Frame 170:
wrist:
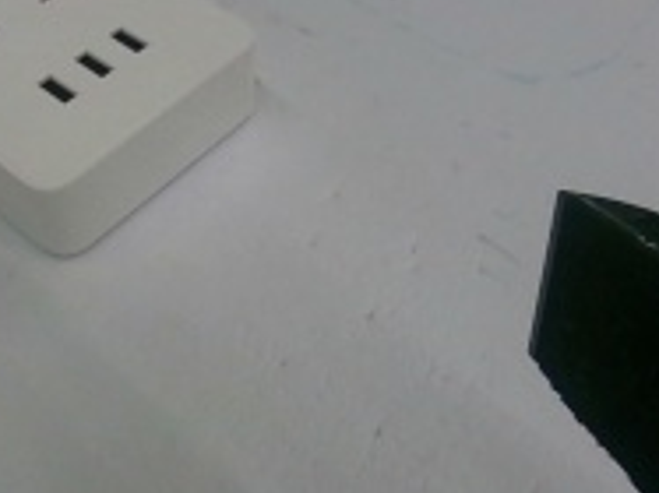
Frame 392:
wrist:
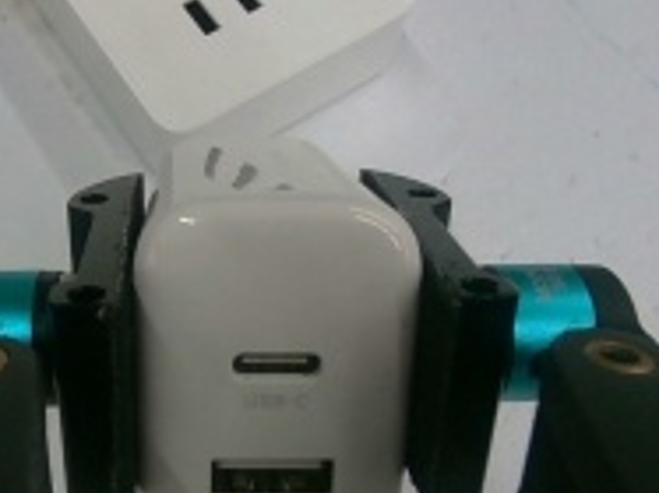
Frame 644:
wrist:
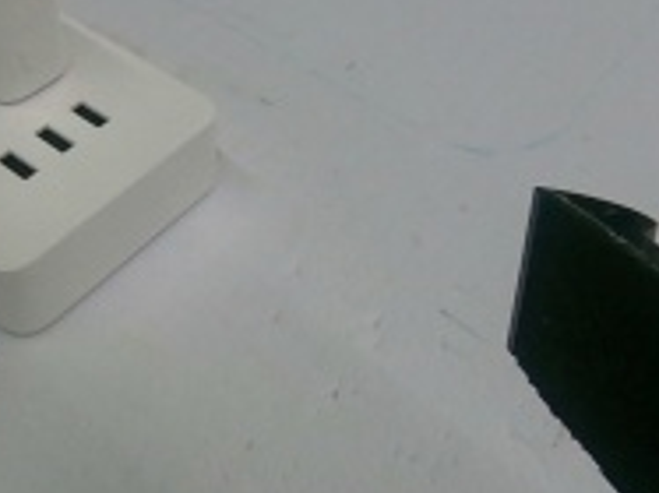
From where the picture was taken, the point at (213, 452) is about 0.190 metres away.
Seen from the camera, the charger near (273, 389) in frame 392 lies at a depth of 0.093 metres.
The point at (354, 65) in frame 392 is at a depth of 0.230 metres.
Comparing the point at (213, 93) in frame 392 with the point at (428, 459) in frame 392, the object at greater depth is the point at (213, 93) in frame 392.
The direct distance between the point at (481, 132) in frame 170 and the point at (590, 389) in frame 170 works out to 0.163 metres.
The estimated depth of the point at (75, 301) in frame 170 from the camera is 0.202 metres.
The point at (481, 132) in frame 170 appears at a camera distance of 0.257 metres.
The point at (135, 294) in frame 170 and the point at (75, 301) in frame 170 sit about 0.017 metres from each other.
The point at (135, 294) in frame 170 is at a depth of 0.206 metres.
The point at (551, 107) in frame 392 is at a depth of 0.258 metres.
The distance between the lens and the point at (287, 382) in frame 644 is 0.207 metres.
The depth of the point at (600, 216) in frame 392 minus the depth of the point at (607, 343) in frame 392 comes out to 0.162 metres.
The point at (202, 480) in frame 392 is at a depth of 0.094 metres.
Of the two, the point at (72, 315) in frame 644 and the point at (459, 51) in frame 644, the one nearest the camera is the point at (72, 315) in frame 644.
